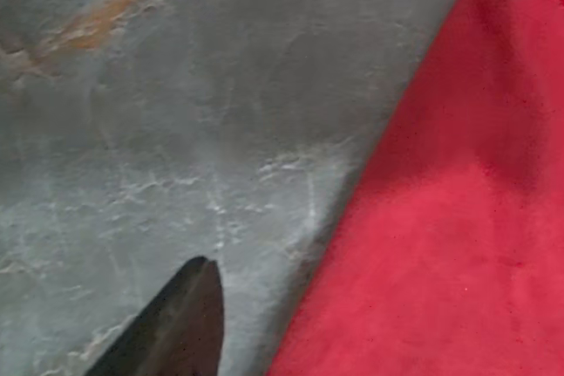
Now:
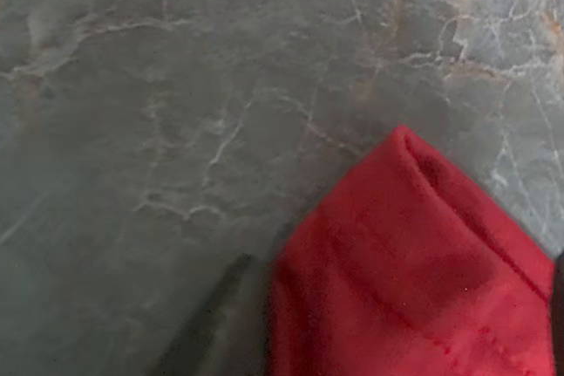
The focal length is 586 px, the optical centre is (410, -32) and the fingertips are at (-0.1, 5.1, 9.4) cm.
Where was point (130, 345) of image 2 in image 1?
[399, 41]
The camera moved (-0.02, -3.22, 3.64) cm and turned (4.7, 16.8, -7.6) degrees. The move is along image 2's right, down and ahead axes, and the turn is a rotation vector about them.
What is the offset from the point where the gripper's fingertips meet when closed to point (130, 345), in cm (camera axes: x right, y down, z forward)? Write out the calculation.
In image 1: (399, 41)
Lens distortion: small
With the camera's turn undone = (399, 41) rotated by (-4.7, -16.8, 7.6) degrees = (206, 82)
Parallax in y = 82 - 345 = -263 px
Pixels from centre = 82 - (-32) = 114 px
Depth = (focal length * move down - pixels from centre * move ahead) / parallax = (586 * (-3.22) - 114 * 3.64) / (-263) = (-1886.92 - 414.96) / (-263) = -2301.88 / (-263) = 8.8 cm
Right of the camera ~ -4.2 cm
Down from the camera ~ 5.3 cm
From the fingertips = (right, down, depth) - fingertips = (-4.2, 5.3, 8.8) - (-0.1, 5.1, 9.4) = (-4.1, 0.2, -0.6) cm
Between the fingers? maybe
